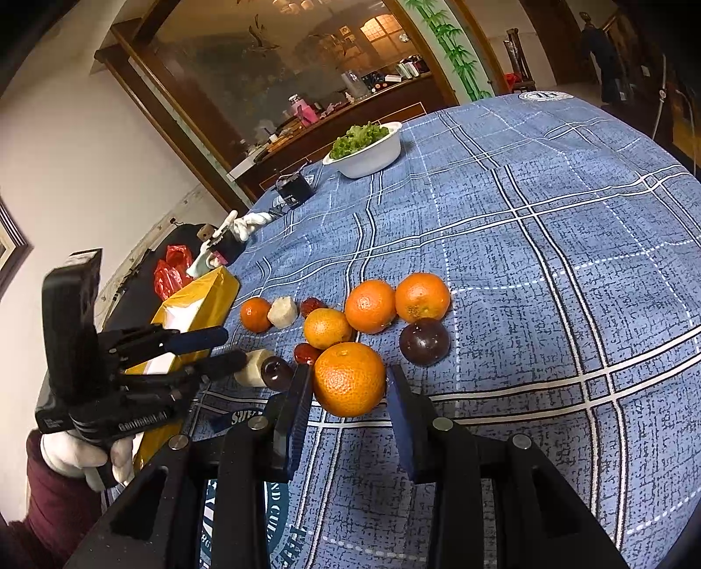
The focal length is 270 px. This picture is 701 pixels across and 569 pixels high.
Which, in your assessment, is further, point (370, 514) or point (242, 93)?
point (242, 93)

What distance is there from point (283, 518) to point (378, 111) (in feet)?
4.10

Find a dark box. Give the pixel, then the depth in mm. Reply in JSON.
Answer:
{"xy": [296, 191], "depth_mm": 463}

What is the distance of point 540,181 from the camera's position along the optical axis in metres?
0.19

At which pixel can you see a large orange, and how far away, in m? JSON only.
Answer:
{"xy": [349, 379], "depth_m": 0.111}

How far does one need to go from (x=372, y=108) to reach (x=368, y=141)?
29.59 inches

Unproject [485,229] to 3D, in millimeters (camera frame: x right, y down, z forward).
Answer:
(114, -60, 194)

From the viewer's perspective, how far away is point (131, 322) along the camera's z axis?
1024 mm

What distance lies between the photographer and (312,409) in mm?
173

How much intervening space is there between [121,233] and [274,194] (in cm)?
125.3

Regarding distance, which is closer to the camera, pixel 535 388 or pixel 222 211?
pixel 535 388

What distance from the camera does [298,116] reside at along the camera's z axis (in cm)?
105.7

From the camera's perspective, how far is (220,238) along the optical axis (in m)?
0.47

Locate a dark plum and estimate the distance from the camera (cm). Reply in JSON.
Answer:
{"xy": [424, 342], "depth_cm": 13.8}

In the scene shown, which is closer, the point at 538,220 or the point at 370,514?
the point at 370,514

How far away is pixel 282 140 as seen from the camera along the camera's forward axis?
1.15 meters

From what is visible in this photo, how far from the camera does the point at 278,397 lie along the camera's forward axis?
0.10 meters

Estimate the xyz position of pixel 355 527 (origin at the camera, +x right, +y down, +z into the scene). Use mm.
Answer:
(5, 115, 102)

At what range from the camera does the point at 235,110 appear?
1197 millimetres

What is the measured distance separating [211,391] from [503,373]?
257mm
